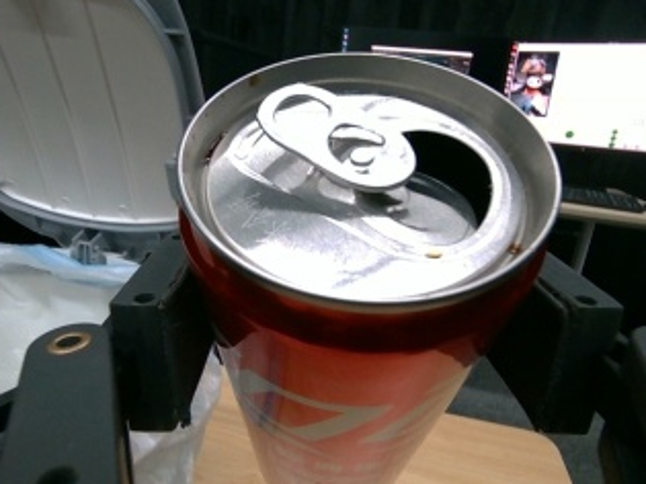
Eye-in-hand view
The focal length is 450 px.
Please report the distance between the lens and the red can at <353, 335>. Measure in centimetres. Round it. 6 centimetres
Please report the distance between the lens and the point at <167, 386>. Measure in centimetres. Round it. 7 centimetres
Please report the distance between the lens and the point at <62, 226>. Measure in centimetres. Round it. 31 centimetres
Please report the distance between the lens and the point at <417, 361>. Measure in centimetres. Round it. 7 centimetres
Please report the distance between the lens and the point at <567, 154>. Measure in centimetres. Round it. 169 centimetres
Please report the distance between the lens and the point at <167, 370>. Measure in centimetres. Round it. 7 centimetres
